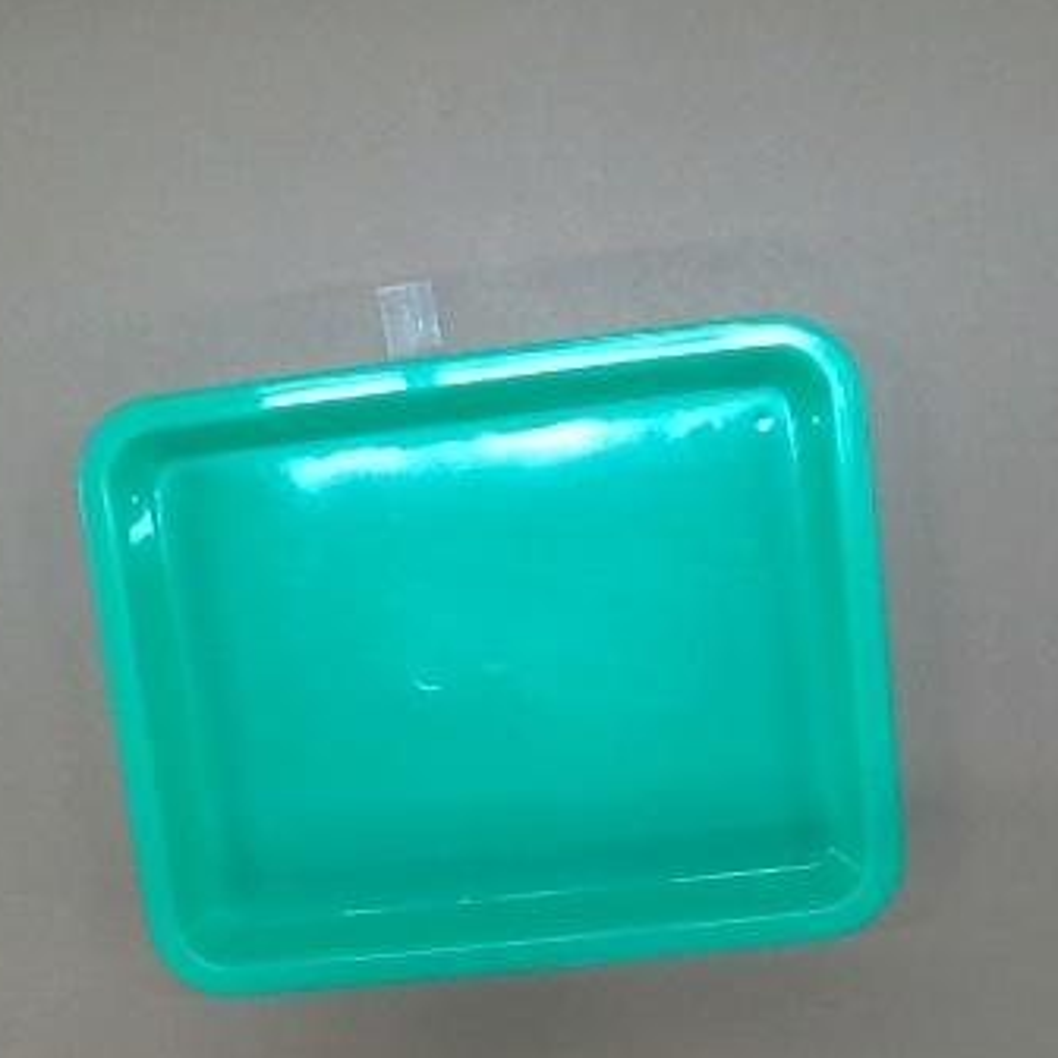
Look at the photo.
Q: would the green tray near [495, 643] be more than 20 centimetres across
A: yes
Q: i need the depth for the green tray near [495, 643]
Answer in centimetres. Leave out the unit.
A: 54.5
